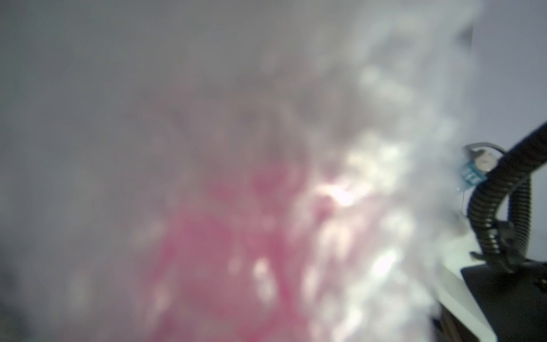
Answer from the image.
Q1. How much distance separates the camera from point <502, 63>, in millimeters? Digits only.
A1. 428

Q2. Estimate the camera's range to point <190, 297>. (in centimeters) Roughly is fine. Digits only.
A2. 8

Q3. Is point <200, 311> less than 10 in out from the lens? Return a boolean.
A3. true

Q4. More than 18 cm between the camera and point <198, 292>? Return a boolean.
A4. false

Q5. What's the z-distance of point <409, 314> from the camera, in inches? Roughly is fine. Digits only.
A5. 7

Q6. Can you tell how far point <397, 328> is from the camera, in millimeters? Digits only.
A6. 63

